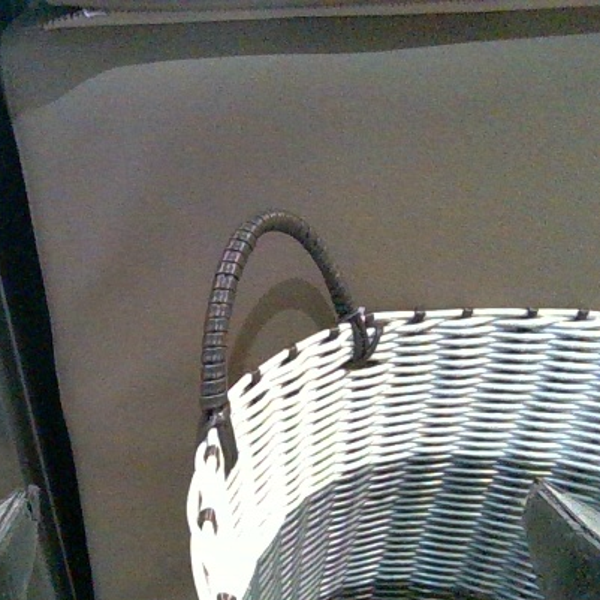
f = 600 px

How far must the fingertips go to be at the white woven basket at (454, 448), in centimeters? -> 37.6 centimeters.
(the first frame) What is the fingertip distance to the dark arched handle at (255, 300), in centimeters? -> Around 29.8 centimeters to the dark arched handle at (255, 300).
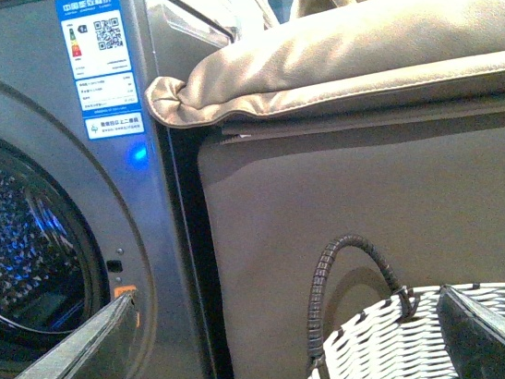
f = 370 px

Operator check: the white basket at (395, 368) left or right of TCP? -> right
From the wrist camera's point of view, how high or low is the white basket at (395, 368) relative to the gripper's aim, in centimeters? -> About 26.0 centimeters down.
